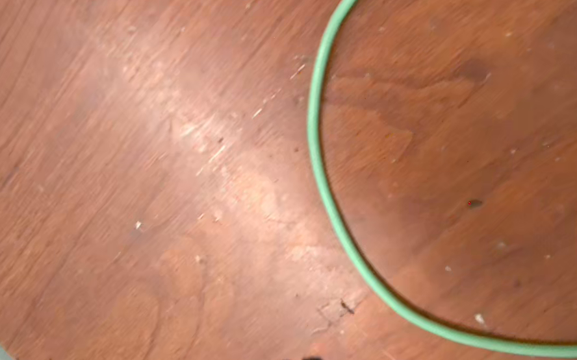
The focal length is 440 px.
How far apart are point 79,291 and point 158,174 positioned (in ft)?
0.196

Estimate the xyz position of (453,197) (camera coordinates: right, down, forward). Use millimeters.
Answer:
(53, 5, 142)

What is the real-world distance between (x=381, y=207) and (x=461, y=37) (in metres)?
0.057

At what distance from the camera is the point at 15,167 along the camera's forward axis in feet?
0.559

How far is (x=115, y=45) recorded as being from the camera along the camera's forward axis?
14.9 centimetres

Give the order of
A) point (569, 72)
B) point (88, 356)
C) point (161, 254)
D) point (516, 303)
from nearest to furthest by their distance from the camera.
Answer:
point (569, 72)
point (516, 303)
point (161, 254)
point (88, 356)

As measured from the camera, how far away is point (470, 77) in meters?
0.130

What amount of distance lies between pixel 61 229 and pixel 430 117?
0.467 ft

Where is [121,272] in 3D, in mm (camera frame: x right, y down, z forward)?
(-64, 32, 175)

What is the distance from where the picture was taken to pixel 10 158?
170mm

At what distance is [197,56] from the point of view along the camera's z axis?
0.144 metres

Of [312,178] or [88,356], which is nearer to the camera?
[312,178]

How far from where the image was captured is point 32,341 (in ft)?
0.632

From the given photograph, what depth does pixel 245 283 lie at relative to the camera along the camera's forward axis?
165 millimetres

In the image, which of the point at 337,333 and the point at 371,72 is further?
the point at 337,333

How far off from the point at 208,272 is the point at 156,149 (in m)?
0.046

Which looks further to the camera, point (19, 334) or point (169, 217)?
point (19, 334)

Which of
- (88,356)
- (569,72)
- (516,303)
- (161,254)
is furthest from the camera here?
(88,356)

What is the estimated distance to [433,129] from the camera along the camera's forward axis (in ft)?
0.449

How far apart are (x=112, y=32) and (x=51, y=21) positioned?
2.3cm

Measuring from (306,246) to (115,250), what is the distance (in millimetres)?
74

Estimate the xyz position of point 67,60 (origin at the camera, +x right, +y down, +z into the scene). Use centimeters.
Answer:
(-7.8, -4.0, 15.4)

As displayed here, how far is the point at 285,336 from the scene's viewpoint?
0.168 m
